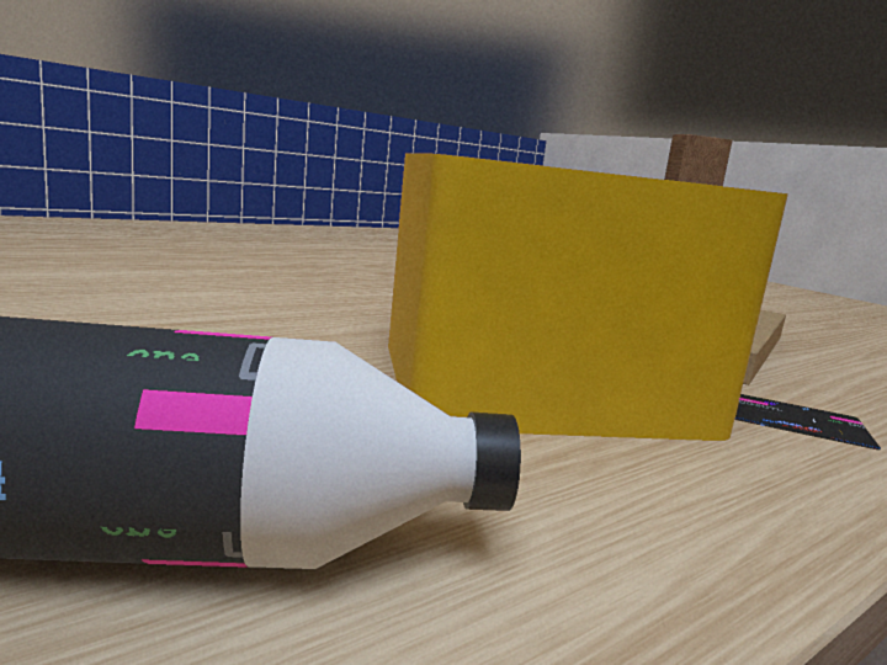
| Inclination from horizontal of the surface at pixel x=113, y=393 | 45° |
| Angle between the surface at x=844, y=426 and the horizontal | 0° |
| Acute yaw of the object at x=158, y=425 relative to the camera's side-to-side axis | 5° |
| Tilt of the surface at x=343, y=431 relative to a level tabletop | 59° |
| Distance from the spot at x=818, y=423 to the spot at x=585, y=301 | 7.1 inches |
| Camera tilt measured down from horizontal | 15° |
